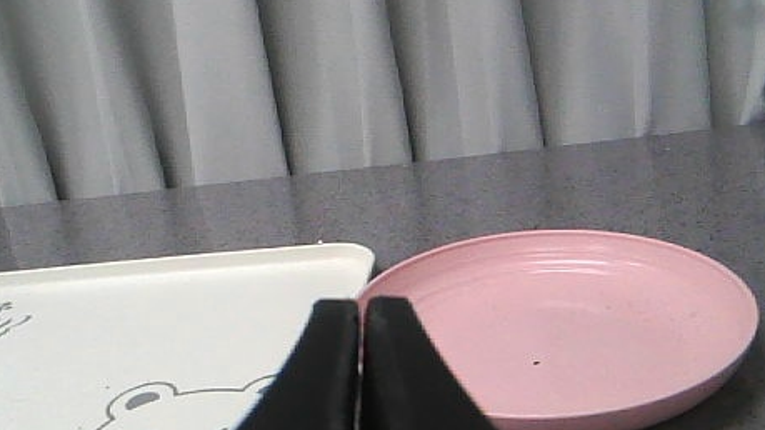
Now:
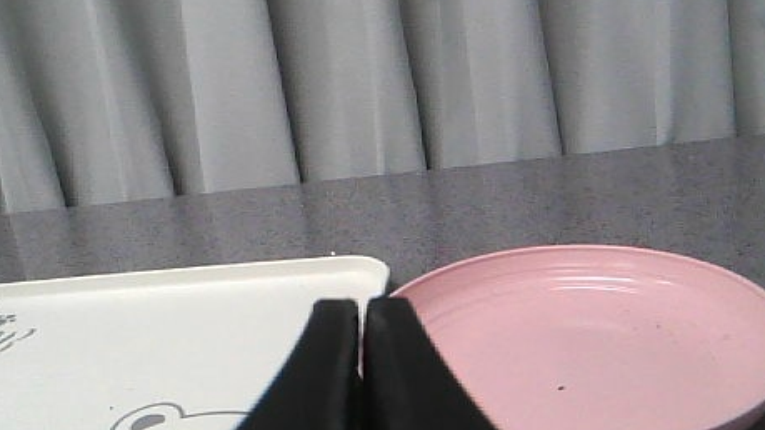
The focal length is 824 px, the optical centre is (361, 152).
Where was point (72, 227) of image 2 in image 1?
[65, 219]
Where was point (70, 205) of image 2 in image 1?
[63, 199]
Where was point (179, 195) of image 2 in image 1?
[170, 188]
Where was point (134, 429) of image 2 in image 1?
[129, 406]
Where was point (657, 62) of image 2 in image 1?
[636, 57]
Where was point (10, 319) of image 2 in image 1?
[6, 306]
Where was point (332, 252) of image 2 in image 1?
[319, 240]
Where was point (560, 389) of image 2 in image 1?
[536, 363]
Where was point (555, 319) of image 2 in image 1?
[533, 300]
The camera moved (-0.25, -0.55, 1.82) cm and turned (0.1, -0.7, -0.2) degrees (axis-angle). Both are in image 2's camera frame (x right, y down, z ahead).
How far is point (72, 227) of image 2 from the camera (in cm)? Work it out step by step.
In image 1: (65, 219)
Lens distortion: small
With the camera's turn undone = (65, 219) rotated by (-0.1, 0.7, 0.2) degrees = (76, 219)
Parallax in y = 219 - 227 = -8 px, too small to triangulate
Estimated depth ≈ 77.8 cm
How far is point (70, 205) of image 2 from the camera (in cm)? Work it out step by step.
In image 1: (63, 199)
Lens distortion: small
With the camera's turn undone = (63, 199) rotated by (-0.1, 0.7, 0.2) degrees = (74, 199)
Parallax in y = 199 - 205 = -6 px, too small to triangulate
Estimated depth ≈ 87.9 cm
